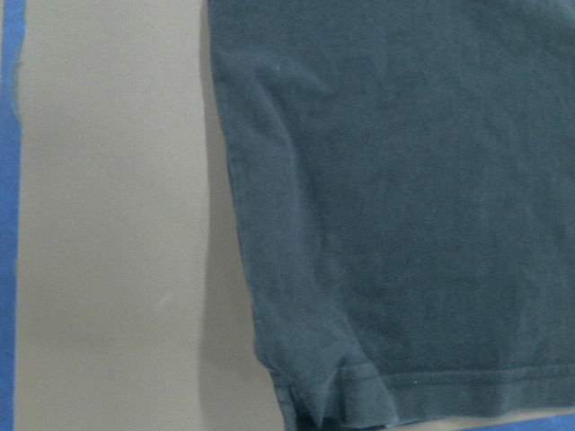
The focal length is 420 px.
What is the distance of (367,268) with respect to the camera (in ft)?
0.667

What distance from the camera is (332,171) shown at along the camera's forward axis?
207 millimetres

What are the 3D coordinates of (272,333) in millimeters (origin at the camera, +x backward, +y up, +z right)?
(-173, -48, -6)

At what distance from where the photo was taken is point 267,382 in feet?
0.631

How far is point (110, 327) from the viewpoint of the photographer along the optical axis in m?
0.184

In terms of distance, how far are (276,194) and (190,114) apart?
2.25 inches

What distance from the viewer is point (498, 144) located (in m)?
0.223

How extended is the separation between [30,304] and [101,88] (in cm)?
10.3

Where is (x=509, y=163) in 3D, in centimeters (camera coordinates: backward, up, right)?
(-22.2, 2.9, 11.8)

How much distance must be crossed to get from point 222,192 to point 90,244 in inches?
2.50

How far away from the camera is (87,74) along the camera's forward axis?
197 millimetres

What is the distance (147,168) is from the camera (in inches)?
7.71

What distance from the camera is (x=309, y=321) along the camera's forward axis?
0.599 feet

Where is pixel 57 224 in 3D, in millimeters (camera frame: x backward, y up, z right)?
(-186, -3, -103)

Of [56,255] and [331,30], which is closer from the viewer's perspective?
[56,255]

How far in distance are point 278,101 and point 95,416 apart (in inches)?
6.51

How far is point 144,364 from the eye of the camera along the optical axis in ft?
0.605

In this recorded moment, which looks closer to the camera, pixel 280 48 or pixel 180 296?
pixel 180 296

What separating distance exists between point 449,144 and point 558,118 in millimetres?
66

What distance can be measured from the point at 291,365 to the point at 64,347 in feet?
0.326
